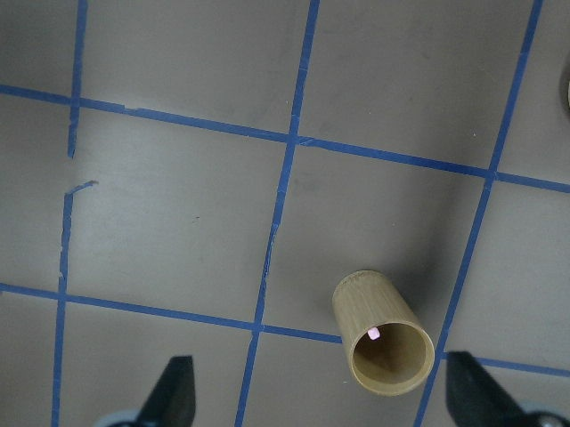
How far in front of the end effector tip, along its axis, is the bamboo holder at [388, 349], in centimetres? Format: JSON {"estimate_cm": 29}
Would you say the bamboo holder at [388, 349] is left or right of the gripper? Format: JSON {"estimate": "right"}
